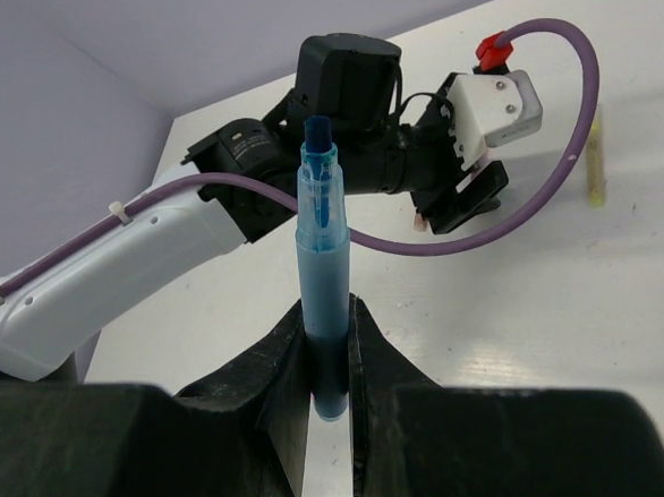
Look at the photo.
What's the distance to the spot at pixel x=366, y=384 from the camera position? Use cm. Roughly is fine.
8cm
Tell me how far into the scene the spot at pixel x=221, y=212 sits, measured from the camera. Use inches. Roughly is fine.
12in
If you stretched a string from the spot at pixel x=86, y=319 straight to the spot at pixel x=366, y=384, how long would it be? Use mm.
284mm
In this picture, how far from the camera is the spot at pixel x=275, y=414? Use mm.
73mm
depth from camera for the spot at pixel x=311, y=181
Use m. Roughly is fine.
0.09m
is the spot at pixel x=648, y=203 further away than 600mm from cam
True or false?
false
